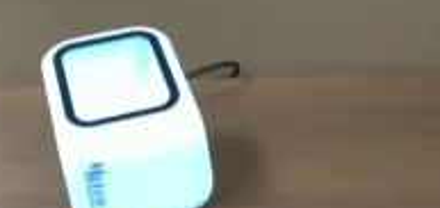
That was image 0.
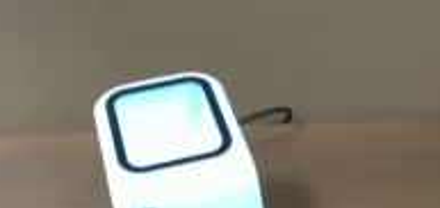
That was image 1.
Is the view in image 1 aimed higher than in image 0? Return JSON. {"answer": "yes"}
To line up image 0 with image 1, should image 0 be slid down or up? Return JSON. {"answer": "down"}
